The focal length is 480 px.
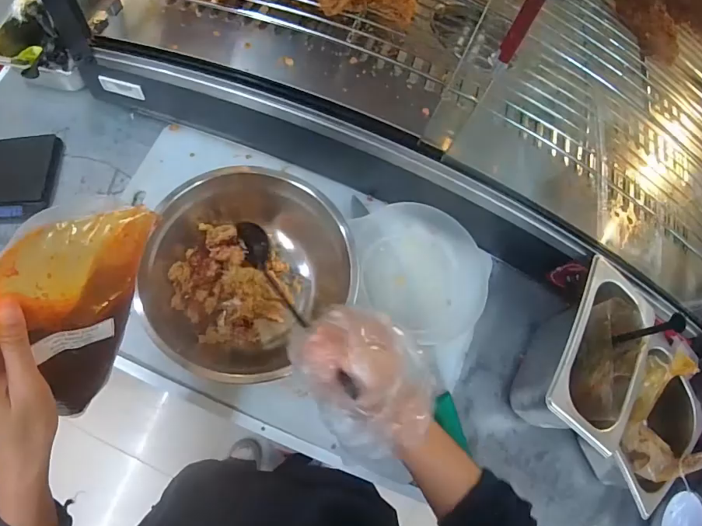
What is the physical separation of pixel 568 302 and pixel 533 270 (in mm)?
83

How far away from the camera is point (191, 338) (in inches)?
18.99

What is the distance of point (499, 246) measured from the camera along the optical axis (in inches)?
23.21

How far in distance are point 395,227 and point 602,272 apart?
0.24m

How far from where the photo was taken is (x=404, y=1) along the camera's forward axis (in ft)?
1.42

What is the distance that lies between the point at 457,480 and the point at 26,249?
0.36 metres

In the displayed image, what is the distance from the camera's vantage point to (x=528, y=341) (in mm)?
557

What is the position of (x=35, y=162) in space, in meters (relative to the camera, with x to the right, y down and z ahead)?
(-0.393, -0.142, 0.511)

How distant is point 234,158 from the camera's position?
1.881 feet

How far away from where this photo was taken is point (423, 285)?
544 mm

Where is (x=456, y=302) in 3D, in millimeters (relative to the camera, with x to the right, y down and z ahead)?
(124, 43, 549)

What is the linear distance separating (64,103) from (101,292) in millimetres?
472

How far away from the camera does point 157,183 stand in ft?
1.77

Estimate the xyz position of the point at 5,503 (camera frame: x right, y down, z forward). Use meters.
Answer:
(-0.216, 0.158, 0.223)

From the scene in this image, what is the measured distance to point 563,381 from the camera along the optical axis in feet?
1.34

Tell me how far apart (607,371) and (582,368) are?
0.04 metres

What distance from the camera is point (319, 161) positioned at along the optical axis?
562 mm

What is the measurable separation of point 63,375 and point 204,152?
1.221 ft
